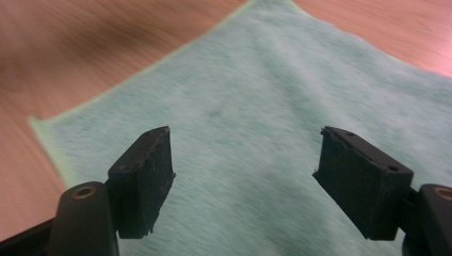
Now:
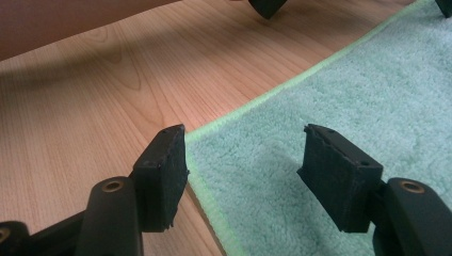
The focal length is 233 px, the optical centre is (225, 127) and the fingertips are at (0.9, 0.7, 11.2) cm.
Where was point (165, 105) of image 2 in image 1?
[43, 101]
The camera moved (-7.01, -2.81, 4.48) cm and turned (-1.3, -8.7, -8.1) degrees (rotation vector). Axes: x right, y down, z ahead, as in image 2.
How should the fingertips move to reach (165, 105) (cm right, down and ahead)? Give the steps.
Same point in image 1: (43, 101)
Lens distortion: small
With the camera's turn undone = (43, 101) rotated by (1.3, 8.7, 8.1) degrees = (99, 78)
Parallax in x = 99 - 165 = -66 px
Pixels from centre = 99 - 225 = -126 px
Depth = (focal length × move right - pixels from centre × move ahead) / parallax = (233 × (-7.01) - (-126) × 4.48) / (-66) = (-1633.33 - (-564.48)) / (-66) = -1068.85 / (-66) = 16.2 cm
Right of the camera = (x - centre x) × depth / focal length = (165 - 225) × 16.2 / 233 = -4.2 cm
Down from the camera = (y - centre y) × depth / focal length = (105 - 127) × 16.2 / 233 = -1.5 cm
Offset = (right, down, depth) - fingertips = (-4.2, -1.5, 16.2) - (0.9, 0.7, 11.2) = (-5.1, -2.2, 5.0) cm
Would closing now pinch that exact spot? no
